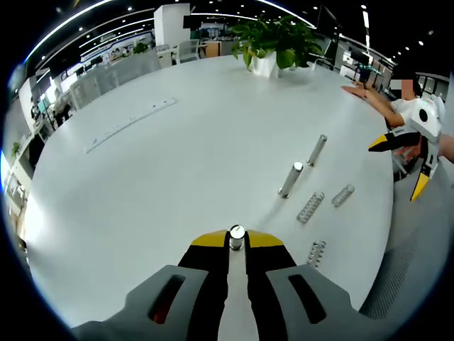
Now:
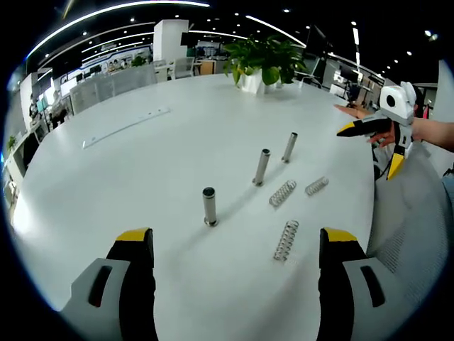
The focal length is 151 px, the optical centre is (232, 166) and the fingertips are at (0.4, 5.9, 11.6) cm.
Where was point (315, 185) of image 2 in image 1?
[342, 195]
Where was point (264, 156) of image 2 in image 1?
[295, 171]
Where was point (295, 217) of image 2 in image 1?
[322, 235]
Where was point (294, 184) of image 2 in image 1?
[322, 196]
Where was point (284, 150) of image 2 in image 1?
[310, 153]
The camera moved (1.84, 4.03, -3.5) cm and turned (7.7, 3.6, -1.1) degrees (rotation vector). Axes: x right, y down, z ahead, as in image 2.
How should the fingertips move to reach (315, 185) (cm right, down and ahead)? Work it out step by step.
Same point in image 1: (342, 195)
Lens distortion: too large to triangulate
Depth by eye ~ 21.6 cm
Right of the camera ~ 13.4 cm
Down from the camera ~ 3.1 cm
From the fingertips = (right, down, depth) - fingertips = (13.4, 3.1, 21.6) - (0.4, 5.9, 11.6) = (13.0, -2.8, 10.0) cm
Between the fingers? no
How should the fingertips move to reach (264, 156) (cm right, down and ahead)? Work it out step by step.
Same point in image 1: (295, 171)
Lens distortion: small
With the camera's turn undone = (295, 171) rotated by (-7.7, -3.6, 1.1) degrees = (285, 192)
Shift in y = 192 - 156 = 36 px
Pixels from centre = 192 - 166 = 26 px
Depth = (focal length * move down - pixels from centre * move ahead) / shift = (151 * 4.03 - 26 * (-3.5)) / 36 = (608.53 - (-91)) / 36 = 699.53 / 36 = 19.4 cm
Right of the camera = (x - centre x) * depth / focal length = (264 - 232) * 19.4 / 151 = 4.1 cm
Down from the camera = (y - centre y) * depth / focal length = (156 - 166) * 19.4 / 151 = -1.3 cm
From the fingertips = (right, down, depth) - fingertips = (4.1, -1.3, 19.4) - (0.4, 5.9, 11.6) = (3.7, -7.2, 7.8) cm
Between the fingers? no
